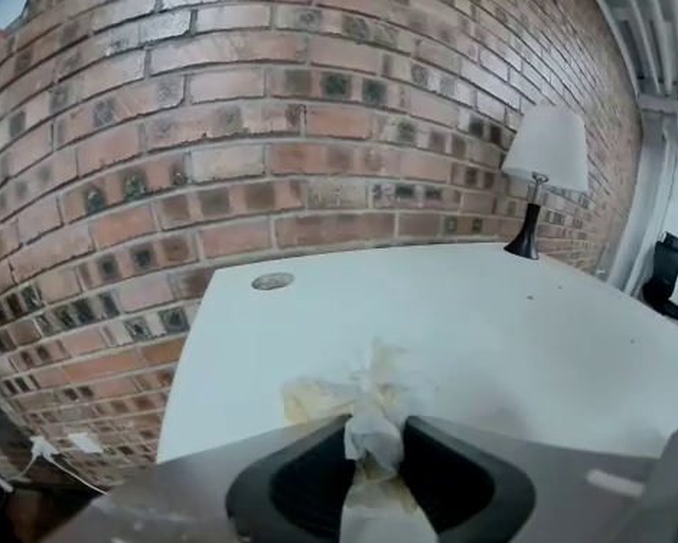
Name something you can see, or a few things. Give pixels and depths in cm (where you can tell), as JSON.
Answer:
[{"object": "desk", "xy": [553, 350], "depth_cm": 14.6}, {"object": "tissue", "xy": [368, 396]}]

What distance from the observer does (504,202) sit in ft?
1.71

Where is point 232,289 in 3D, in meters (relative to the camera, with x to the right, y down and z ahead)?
(-0.142, 0.021, 0.284)

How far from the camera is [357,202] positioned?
402mm

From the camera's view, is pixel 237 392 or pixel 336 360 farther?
pixel 336 360

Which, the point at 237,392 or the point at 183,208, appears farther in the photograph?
the point at 183,208

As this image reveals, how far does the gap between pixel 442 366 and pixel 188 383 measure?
0.20 metres

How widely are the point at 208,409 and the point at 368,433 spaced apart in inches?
4.35

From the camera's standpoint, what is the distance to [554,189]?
22.99 inches

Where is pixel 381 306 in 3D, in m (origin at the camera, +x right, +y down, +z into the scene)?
(0.046, 0.039, 0.234)

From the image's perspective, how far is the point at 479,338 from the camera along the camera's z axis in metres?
0.17

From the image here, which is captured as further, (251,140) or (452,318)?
(251,140)

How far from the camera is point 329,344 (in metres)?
0.18

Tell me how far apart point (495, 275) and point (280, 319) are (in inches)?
13.69

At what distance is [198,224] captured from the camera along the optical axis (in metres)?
0.33

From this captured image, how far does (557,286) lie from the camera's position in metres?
0.28

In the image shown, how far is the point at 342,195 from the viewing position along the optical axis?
390mm

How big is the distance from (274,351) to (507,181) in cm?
69.5
